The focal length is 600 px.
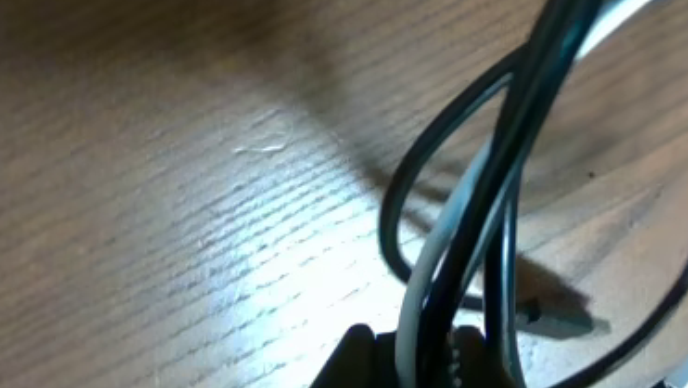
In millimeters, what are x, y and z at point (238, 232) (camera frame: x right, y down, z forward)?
(-28, 10, 172)

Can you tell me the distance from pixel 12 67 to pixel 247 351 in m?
0.10

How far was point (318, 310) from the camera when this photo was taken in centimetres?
18.3

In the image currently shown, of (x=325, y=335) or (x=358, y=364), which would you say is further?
(x=325, y=335)

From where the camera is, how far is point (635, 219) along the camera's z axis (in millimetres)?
195

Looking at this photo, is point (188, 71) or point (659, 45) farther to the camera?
point (659, 45)

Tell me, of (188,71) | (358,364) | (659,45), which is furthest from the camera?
(659,45)

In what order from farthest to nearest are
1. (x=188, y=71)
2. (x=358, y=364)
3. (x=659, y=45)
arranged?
1. (x=659, y=45)
2. (x=188, y=71)
3. (x=358, y=364)

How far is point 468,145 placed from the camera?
176mm

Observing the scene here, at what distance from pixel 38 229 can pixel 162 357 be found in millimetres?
48

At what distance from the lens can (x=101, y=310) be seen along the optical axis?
0.17 metres

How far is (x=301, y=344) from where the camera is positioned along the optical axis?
185 mm

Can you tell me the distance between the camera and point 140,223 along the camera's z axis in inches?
6.55

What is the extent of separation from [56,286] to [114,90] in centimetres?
5.4

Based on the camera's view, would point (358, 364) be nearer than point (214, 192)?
Yes

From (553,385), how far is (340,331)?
8.0cm

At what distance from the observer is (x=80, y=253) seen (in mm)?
166

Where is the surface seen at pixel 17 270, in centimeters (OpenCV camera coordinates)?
(-8.2, 1.9, 16.5)

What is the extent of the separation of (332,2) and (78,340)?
0.370 feet

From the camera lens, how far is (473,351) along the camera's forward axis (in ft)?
0.27

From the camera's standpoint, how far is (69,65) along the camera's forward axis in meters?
0.15

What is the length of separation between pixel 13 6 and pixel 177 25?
1.41 inches

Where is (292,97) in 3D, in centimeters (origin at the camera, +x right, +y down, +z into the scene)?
(-1.4, -2.6, 16.3)
